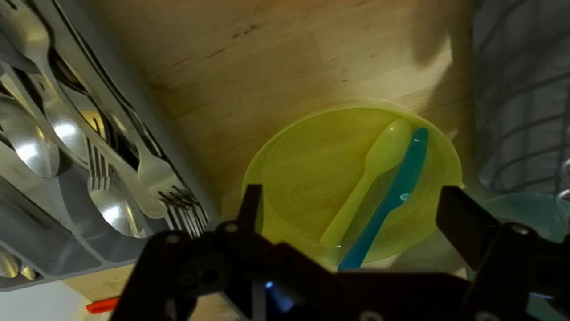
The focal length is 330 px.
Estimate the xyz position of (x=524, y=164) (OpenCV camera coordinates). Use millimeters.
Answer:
(187, 2, 258)

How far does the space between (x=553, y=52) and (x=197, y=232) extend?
0.28 meters

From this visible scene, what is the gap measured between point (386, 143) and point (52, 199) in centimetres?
28.6

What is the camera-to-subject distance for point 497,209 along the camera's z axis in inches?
10.22

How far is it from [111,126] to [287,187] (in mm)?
151

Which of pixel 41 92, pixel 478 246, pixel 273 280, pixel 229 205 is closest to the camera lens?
pixel 273 280

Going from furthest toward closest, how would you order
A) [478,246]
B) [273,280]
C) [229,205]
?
[229,205] > [478,246] > [273,280]

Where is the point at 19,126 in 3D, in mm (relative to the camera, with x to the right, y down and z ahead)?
(-198, -26, 242)

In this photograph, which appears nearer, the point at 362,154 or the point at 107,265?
the point at 362,154

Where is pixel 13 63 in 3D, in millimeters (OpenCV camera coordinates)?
(-163, -58, 194)

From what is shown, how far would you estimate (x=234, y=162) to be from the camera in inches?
11.12

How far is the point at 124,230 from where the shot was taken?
286 millimetres

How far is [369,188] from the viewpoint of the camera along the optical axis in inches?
11.45

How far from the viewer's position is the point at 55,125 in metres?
0.23

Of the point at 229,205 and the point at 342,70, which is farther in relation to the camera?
the point at 229,205

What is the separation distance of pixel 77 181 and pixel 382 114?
0.849ft

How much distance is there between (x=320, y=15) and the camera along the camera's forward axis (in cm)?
20.9

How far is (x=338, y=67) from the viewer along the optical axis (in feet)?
0.76

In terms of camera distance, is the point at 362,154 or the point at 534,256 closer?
the point at 534,256

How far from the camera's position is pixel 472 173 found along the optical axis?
291 millimetres

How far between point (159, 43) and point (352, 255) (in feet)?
0.82

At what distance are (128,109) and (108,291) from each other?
0.976ft

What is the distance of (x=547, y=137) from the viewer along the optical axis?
9.50 inches
